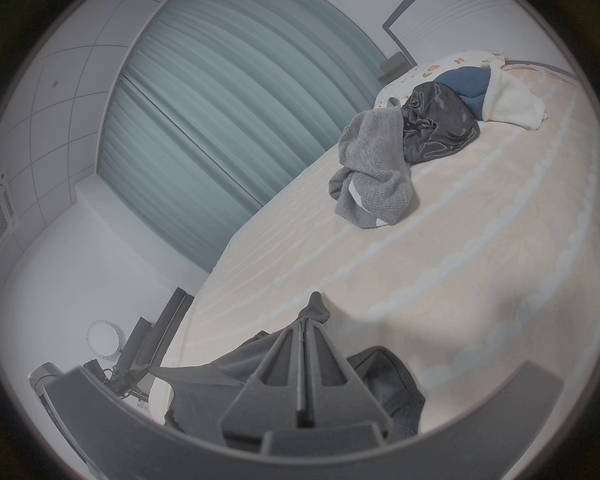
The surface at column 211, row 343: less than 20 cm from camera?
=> No.
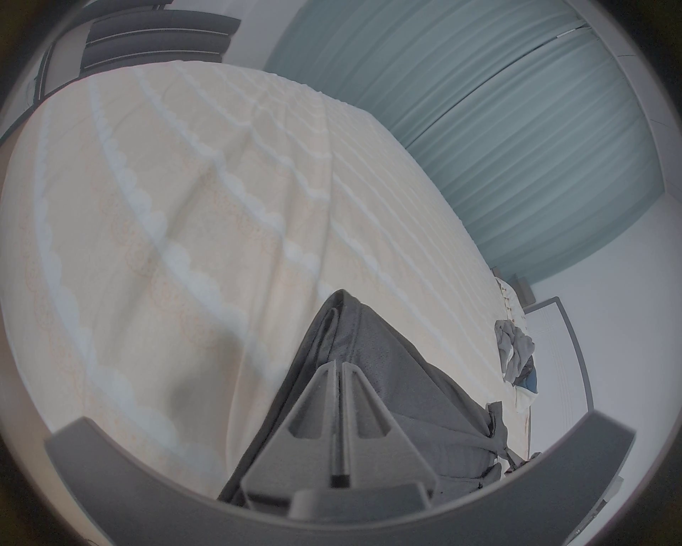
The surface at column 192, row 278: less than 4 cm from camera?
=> No.
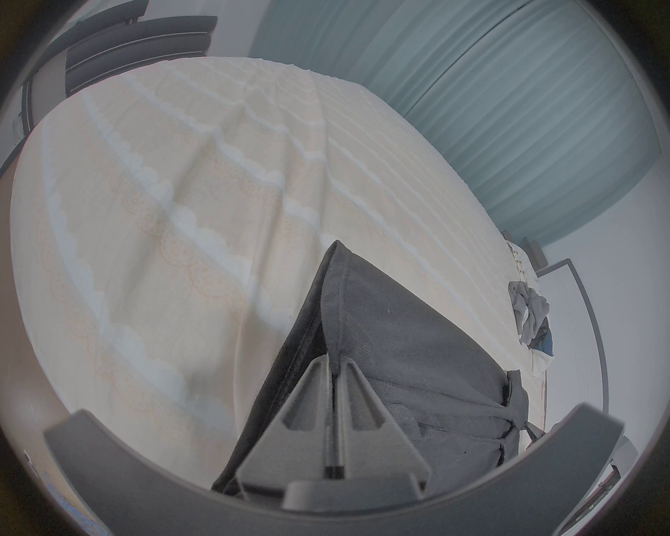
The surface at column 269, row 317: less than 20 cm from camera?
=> Yes.
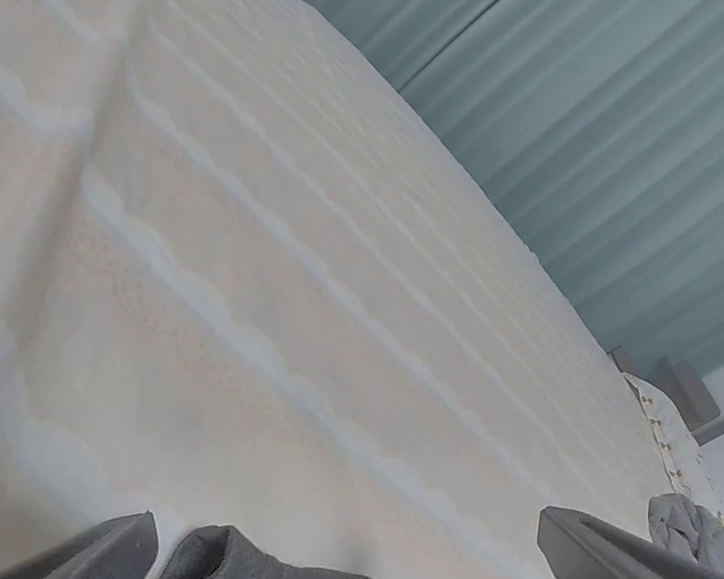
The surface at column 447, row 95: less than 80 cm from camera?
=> No.
